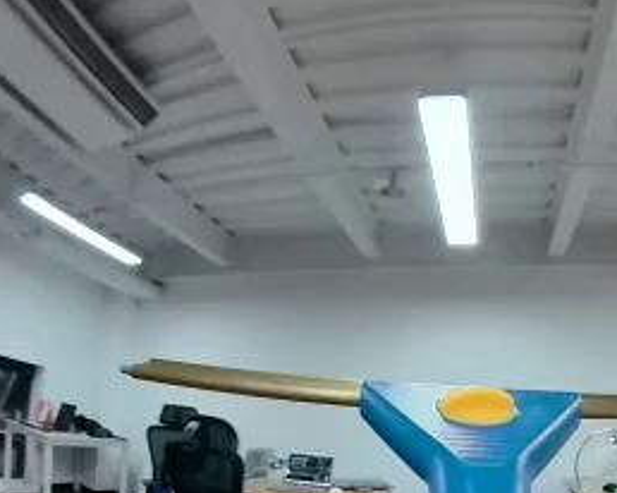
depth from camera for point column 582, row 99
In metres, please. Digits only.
1.587

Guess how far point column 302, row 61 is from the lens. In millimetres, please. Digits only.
2200

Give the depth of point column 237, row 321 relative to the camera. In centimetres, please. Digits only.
406.7

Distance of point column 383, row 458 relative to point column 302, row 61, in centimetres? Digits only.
296.1

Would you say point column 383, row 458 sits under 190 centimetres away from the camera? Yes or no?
No.

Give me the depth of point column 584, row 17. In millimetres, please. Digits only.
1334

